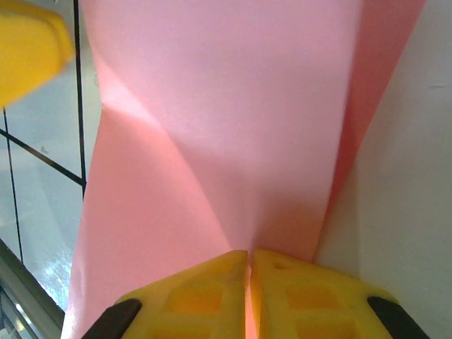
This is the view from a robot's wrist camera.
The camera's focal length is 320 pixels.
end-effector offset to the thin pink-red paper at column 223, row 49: 1 centimeter left; 6 centimeters up; 2 centimeters forward.
